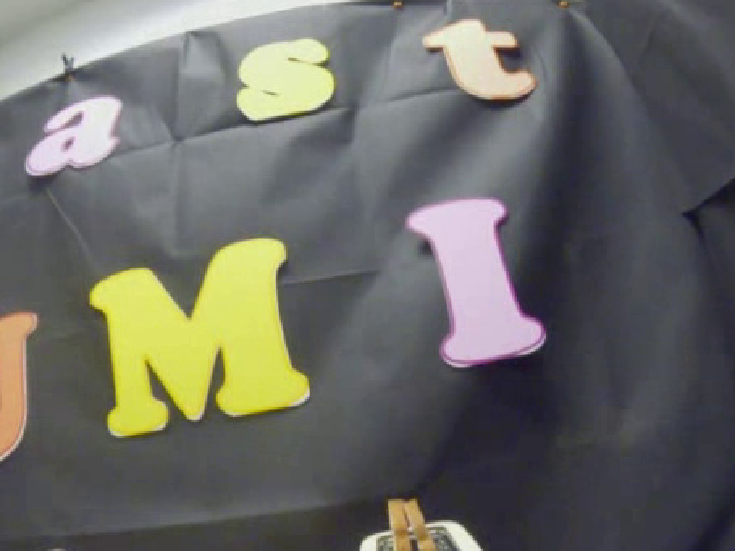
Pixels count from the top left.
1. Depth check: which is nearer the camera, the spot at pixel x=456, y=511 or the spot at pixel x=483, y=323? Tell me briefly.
Should be the spot at pixel x=456, y=511.
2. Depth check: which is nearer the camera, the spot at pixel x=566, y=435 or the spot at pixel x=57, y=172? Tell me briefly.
Should be the spot at pixel x=566, y=435.
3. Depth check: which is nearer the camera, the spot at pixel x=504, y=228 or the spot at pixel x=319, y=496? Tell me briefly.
Should be the spot at pixel x=319, y=496.
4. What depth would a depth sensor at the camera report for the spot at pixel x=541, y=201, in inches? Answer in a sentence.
The depth is 33.1 inches.
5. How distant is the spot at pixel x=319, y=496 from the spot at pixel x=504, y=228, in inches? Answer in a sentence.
It comes to 22.1 inches.
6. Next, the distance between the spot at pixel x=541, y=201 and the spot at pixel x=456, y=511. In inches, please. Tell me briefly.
Approximately 23.2 inches.
